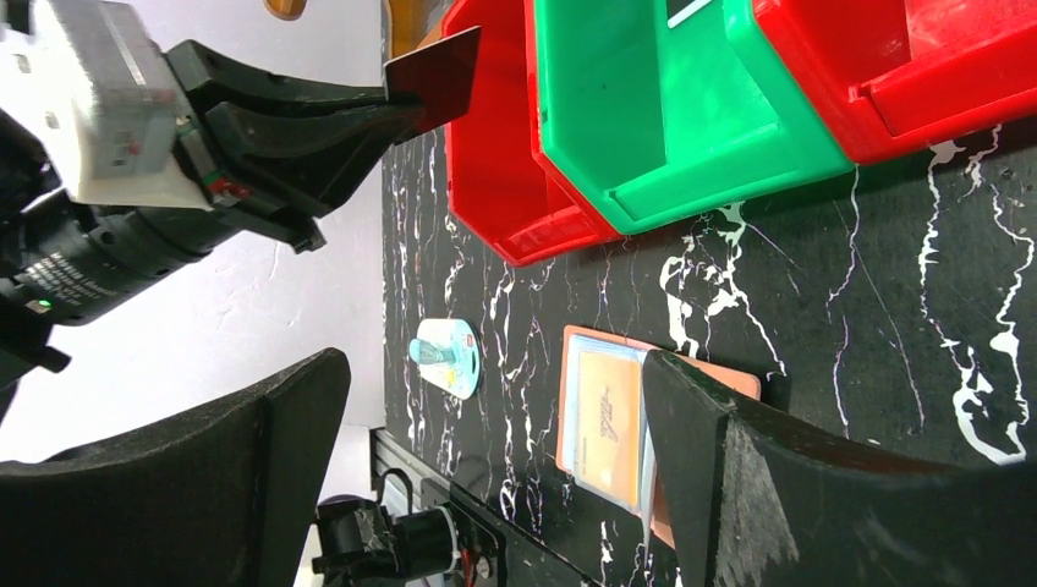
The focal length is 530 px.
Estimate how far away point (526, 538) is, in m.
0.44
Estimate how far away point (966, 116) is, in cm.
15.3
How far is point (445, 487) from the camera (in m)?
0.59
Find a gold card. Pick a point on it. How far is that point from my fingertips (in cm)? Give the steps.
Where the fingertips would meet: at (491, 362), depth ≈ 14.9 cm
Gold card: at (610, 373), depth ≈ 32.5 cm
Ahead = object depth − fingertip depth = 32.5 − 14.9 = 17.6 cm
Right of the fingertips ≈ 6.4 cm
Down from the fingertips ≈ 2.8 cm
Straight-line distance = √(ahead² + right² + down²) = √(17.6² + 6.4² + 2.8²) = 18.9 cm
